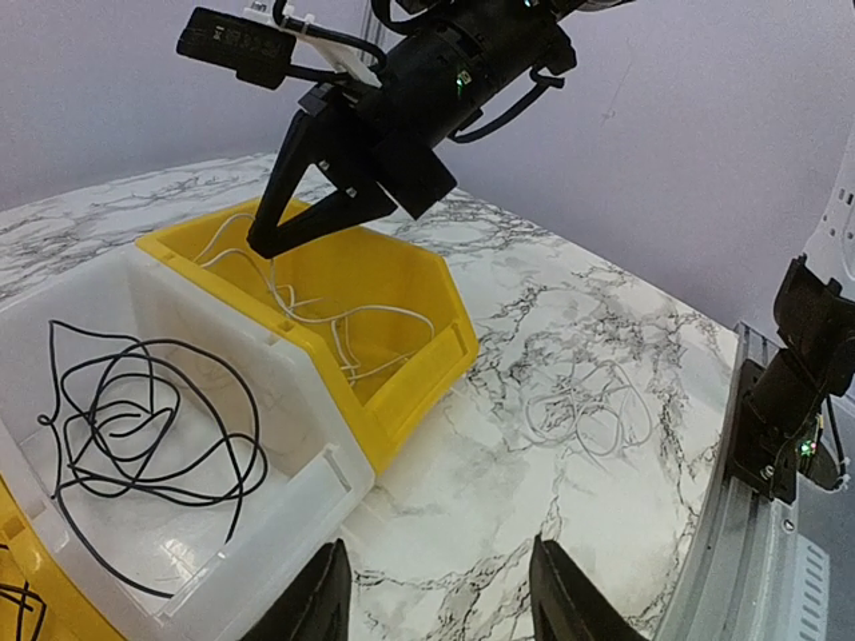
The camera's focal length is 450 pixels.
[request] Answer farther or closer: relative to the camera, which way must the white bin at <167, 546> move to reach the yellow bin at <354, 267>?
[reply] farther
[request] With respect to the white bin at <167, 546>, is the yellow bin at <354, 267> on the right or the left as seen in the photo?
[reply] right
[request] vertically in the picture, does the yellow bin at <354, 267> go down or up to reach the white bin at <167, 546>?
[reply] down
